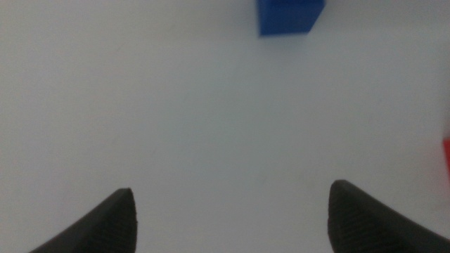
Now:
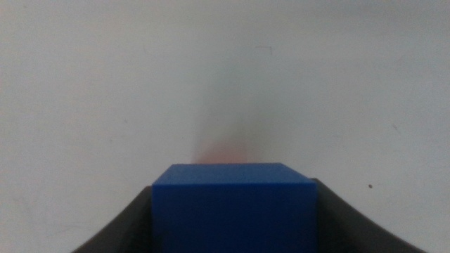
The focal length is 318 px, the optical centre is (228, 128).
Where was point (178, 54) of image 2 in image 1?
[413, 38]
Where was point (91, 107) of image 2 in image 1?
[346, 88]
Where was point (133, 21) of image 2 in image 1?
[368, 14]
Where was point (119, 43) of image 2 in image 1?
[360, 33]
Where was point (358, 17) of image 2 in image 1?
out of view
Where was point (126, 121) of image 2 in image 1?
[379, 99]
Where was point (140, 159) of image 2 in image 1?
[398, 130]
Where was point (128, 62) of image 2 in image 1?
[371, 48]
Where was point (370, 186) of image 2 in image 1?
out of view
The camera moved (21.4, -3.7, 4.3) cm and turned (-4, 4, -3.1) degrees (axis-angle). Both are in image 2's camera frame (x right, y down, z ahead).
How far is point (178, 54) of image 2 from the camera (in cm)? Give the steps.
Same point in image 1: (413, 38)
Lens distortion: small
With the camera's turn undone = (413, 38) rotated by (4, -4, 3.1) degrees = (393, 27)
Disparity in x = 393 - 178 = 215 px
Pixels from centre = 393 - 228 = 165 px
Depth = (focal length · move right - pixels from centre · move ahead) / disparity = (318 · 21.4 - 165 · 4.3) / 215 = (6805.2 - 709.5) / 215 = 6095.7 / 215 = 28.4 cm
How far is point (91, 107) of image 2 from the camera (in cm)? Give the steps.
Same point in image 1: (346, 88)
Lens distortion: small
With the camera's turn undone = (346, 88) rotated by (4, -4, 3.1) degrees = (325, 72)
Disparity in x = 325 - 91 = 234 px
Pixels from centre = 325 - 228 = 97 px
Depth = (focal length · move right - pixels from centre · move ahead) / disparity = (318 · 21.4 - 97 · 4.3) / 234 = (6805.2 - 417.1) / 234 = 6388.1 / 234 = 27.3 cm
